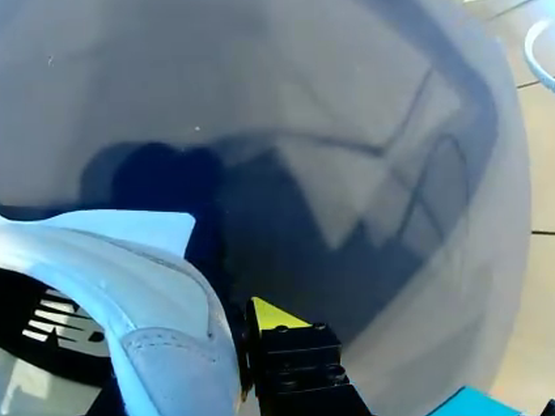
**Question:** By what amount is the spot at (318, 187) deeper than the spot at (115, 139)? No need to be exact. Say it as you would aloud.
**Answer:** five centimetres

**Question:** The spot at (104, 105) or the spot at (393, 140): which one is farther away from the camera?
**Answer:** the spot at (393, 140)

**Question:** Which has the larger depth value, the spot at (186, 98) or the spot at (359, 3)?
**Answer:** the spot at (359, 3)

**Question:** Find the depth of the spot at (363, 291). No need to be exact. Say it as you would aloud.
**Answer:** twenty-one centimetres

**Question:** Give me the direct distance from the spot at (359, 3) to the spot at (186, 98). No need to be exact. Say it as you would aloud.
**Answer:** twenty centimetres

